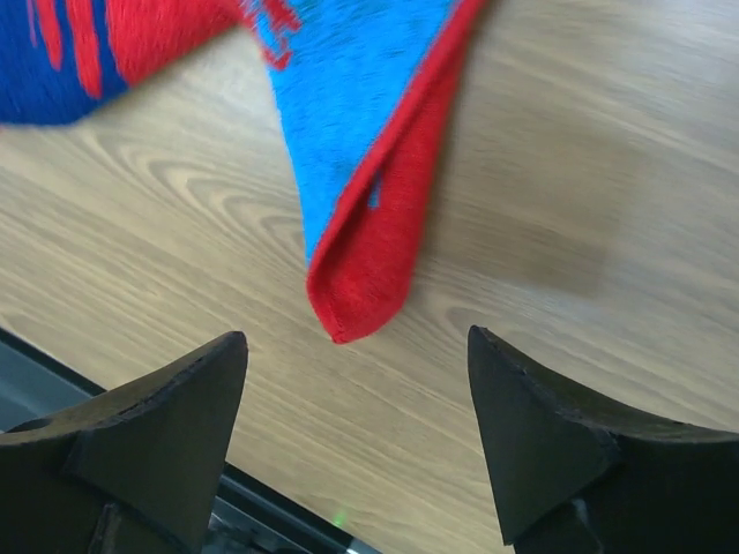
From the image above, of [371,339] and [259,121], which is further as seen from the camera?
[371,339]

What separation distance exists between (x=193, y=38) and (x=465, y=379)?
0.568ft

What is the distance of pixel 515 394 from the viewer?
0.328 feet

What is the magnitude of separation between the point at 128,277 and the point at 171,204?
6.4cm

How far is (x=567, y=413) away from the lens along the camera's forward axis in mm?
79

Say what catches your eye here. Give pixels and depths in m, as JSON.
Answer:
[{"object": "dark rail", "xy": [277, 514], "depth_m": 0.325}]

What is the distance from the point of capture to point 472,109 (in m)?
0.149

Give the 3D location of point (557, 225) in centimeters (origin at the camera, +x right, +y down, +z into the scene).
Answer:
(6.4, -1.9, 15.7)

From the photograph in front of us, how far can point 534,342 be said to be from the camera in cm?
18.1

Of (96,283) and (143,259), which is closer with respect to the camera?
(143,259)

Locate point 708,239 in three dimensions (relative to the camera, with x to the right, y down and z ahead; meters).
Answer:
(0.106, -0.013, 0.142)

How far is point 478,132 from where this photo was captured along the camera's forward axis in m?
0.152

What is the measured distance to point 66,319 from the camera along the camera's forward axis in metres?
0.294

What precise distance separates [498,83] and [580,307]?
0.085 meters

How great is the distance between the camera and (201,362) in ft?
0.366

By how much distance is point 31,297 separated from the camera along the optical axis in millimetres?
296

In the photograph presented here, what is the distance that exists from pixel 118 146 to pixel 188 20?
8.0cm

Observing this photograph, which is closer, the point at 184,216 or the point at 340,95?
the point at 340,95
